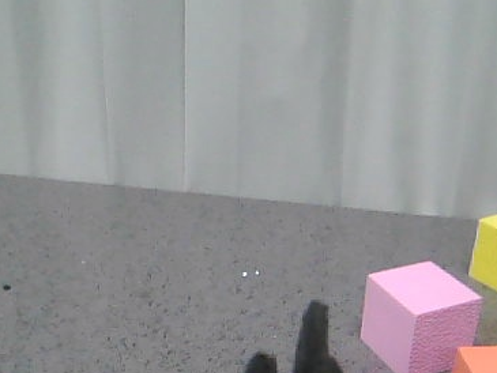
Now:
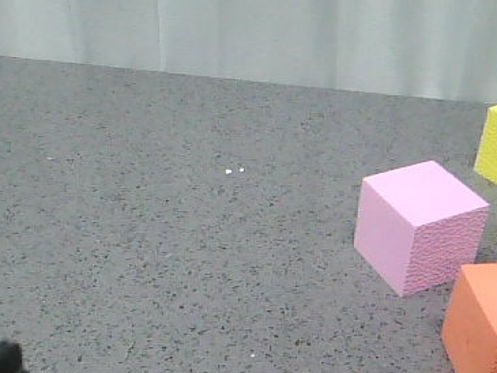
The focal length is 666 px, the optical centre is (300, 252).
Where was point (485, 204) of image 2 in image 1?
[478, 297]
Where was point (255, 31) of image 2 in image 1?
[270, 157]
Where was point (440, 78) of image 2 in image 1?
[435, 197]
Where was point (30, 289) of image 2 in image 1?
[65, 372]
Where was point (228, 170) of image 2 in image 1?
[244, 273]
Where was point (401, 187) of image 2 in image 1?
[402, 281]
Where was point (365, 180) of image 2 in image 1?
[369, 277]
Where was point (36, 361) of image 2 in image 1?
out of view
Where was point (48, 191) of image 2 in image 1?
[82, 289]
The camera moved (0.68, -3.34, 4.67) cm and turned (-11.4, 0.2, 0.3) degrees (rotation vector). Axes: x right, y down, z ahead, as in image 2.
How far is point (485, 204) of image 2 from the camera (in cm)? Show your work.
Match in image 1: (478, 297)
Lens distortion: small
Corrected for the turn = (478, 297) rotated by (11.4, -0.2, -0.3) degrees = (477, 163)
Disparity in y = 163 - 204 = -41 px
Pixels from centre = 163 - 252 = -89 px
Depth = (focal length · move down - pixels from centre · move ahead) / disparity = (666 · (-3.34) - (-89) · 4.67) / (-41) = (-2224.44 - (-415.63)) / (-41) = -1808.81 / (-41) = 44.1 cm
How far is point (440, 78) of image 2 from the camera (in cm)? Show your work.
Match in image 1: (435, 197)
Lens distortion: small
Corrected for the turn = (435, 197) rotated by (11.4, -0.2, -0.3) degrees = (437, 59)
Disparity in y = 59 - 78 = -19 px
Pixels from centre = 59 - 252 = -193 px
Depth = (focal length · move down - pixels from centre · move ahead) / disparity = (666 · (-3.34) - (-193) · 4.67) / (-19) = (-2224.44 - (-901.31)) / (-19) = -1323.13 / (-19) = 69.6 cm
